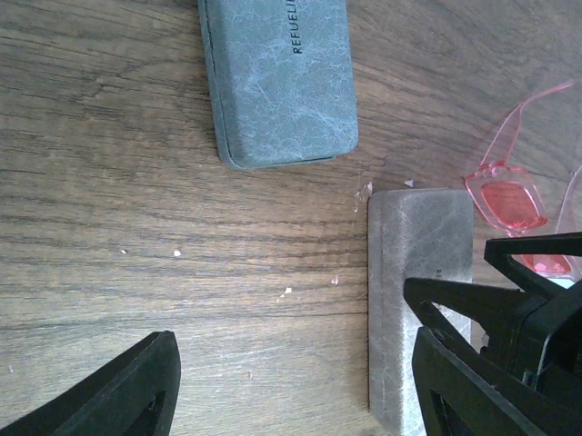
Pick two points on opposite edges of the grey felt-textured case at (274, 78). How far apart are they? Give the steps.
Actual size ≈ 7.1 cm
Endpoints: (209, 86), (352, 70)
Size in the image = sqrt((352 - 209)^2 + (86 - 70)^2) = 144 px
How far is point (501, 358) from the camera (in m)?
0.139
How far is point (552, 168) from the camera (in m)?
0.348
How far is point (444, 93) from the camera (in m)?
0.263
